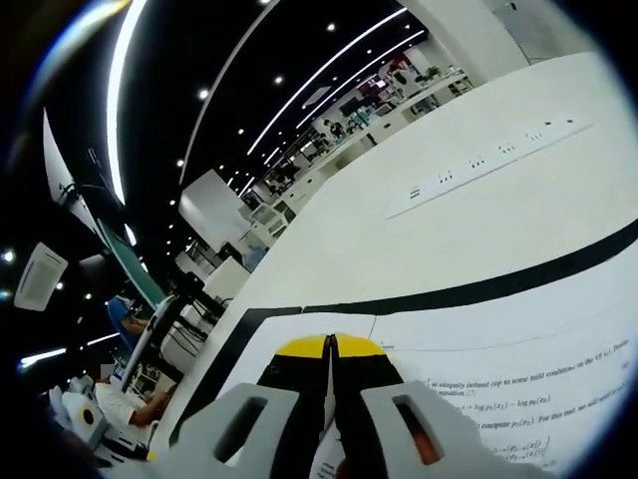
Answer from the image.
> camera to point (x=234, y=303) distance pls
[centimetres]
Depth: 47.3 cm.
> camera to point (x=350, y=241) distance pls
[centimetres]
Depth: 27.3 cm.
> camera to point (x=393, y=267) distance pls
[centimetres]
Depth: 17.2 cm.
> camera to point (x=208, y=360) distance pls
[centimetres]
Depth: 30.8 cm.
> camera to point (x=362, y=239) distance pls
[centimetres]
Depth: 25.5 cm.
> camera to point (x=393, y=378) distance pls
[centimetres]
Depth: 6.5 cm.
